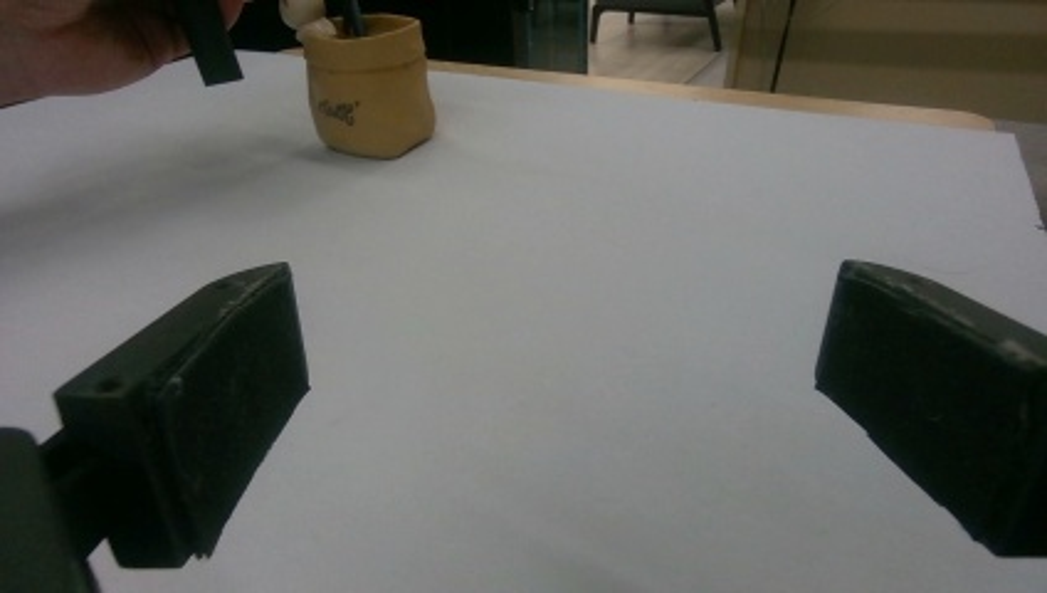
Q1. how wide the small tan pot is? Reply in plain English.
A1. Probably around 3.1 inches.

